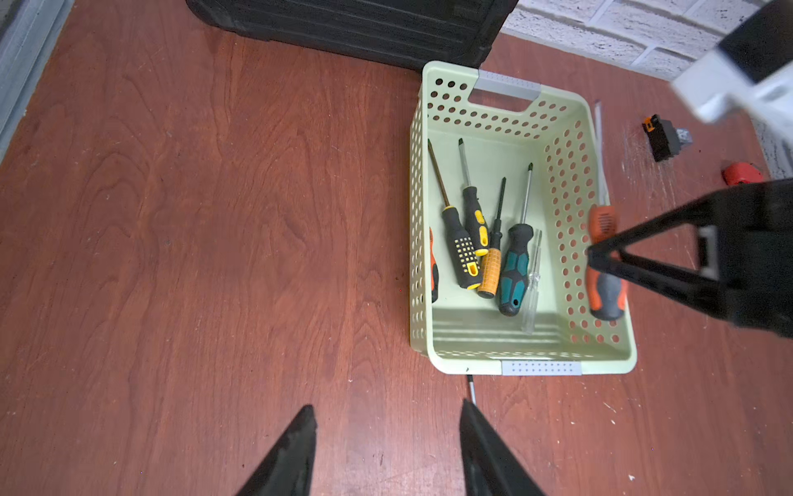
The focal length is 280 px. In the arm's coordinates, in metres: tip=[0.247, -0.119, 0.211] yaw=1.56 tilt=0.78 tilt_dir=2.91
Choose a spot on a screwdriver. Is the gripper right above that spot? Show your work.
Screwdriver: pixel (458, 240)
Where the gripper would land: (346, 368)
Gap right in the image ≈ 0.121 m
Gap up in the image ≈ 0.127 m
Image right, in the arm's axes = (cos(yaw), sin(yaw)) = (cos(1.56), sin(1.56)) = (0.011, 1.000)
Image up, in the arm's axes = (-sin(yaw), cos(yaw)) = (-1.000, 0.011)
Move = gap right · image right + gap up · image up = 0.121 · (0.011, 1.000) + 0.127 · (-1.000, 0.011) = (-0.126, 0.122) m
Target = tip + move = (0.247, -0.119) + (-0.126, 0.122) = (0.121, 0.003) m
Distance to move = √((-0.126)² + 0.122²) = 0.175 m
Lined up (within 0.02 m)? 0.175 ≥ 0.02, so no
